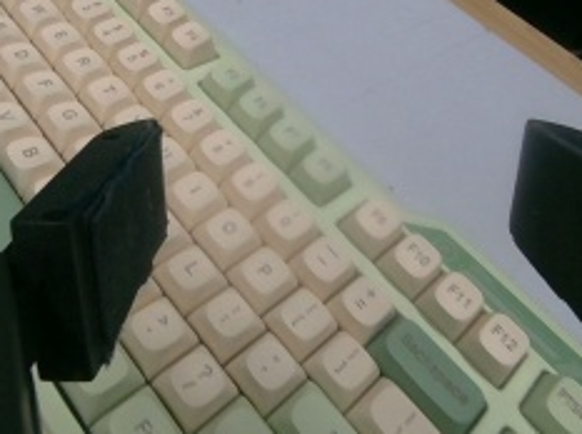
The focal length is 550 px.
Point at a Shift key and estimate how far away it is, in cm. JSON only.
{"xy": [413, 357], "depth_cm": 16.6}
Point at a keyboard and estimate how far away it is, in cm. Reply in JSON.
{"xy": [328, 323], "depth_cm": 16.9}
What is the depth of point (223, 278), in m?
0.174
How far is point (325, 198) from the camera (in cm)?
20.5
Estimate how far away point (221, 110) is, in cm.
22.5
